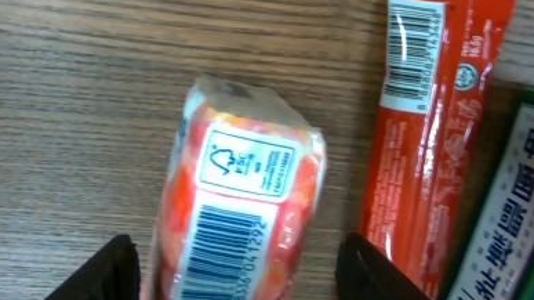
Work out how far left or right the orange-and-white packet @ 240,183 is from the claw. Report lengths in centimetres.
0.1 centimeters to the right

